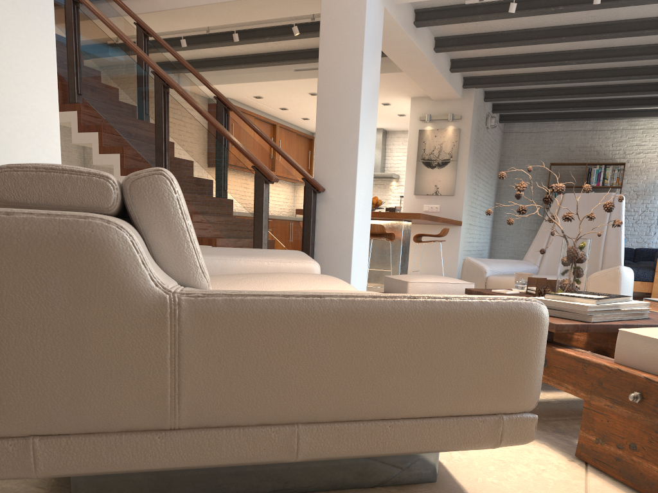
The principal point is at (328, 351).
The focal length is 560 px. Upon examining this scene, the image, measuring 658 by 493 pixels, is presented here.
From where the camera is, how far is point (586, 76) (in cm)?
785

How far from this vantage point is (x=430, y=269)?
30.4ft

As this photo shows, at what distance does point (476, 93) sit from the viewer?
28.4 ft

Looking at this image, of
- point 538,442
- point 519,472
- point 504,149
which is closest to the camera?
point 519,472

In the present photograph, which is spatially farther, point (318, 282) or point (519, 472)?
point (318, 282)

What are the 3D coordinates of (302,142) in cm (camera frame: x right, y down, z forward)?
(-57, -456, 1228)

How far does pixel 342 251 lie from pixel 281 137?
695 cm

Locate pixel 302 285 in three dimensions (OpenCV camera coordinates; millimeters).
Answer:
(-107, -269, 2296)

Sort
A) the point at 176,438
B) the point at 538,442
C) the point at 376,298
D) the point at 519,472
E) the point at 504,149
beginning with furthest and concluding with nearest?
the point at 504,149, the point at 538,442, the point at 519,472, the point at 376,298, the point at 176,438

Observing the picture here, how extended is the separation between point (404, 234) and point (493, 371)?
6.37 m

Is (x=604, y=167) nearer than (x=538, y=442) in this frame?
No

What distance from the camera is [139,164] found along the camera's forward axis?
519 centimetres

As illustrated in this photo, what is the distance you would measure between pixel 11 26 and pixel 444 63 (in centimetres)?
659

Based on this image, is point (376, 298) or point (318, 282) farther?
point (318, 282)

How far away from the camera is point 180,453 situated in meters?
1.02

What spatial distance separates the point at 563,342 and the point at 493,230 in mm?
10160

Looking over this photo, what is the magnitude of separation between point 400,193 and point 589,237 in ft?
28.2

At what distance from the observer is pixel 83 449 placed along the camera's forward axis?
968 millimetres

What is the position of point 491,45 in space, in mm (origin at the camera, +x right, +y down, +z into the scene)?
(1924, -3619, 6642)

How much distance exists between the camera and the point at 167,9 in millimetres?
5944

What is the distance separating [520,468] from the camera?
1.60m

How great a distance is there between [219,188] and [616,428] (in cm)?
394

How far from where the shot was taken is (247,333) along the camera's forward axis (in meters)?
1.00
